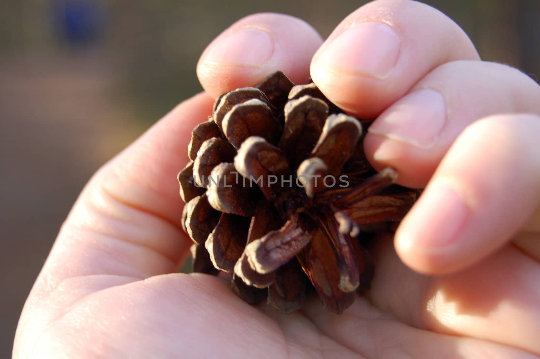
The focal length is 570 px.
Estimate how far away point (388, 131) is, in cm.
8.8
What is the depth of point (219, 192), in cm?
8.7
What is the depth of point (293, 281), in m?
0.101
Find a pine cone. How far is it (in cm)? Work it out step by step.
Location: (285, 196)
Endpoints: (235, 90), (340, 312)
Apparent span = √((340 − 235)² + (312 − 90)²) = 246 px
True span ≈ 4.0 cm
Distance = focal length × true span / apparent span = 570 × 4.0 / 246 = 9.3 cm
